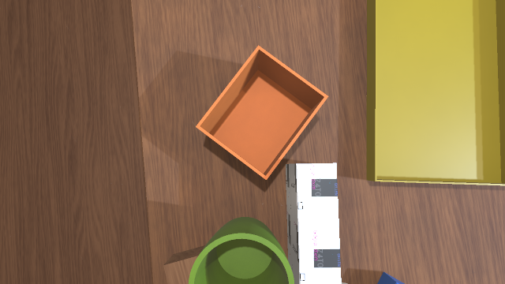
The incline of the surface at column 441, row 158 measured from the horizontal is 0 degrees.
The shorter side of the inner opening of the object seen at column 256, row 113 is 7.6cm.
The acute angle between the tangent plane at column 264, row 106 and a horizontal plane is 0 degrees.
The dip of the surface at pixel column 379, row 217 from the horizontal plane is 0 degrees.
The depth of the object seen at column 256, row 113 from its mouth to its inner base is 6.0cm.
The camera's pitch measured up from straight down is 4 degrees.
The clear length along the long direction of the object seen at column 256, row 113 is 9.1cm.
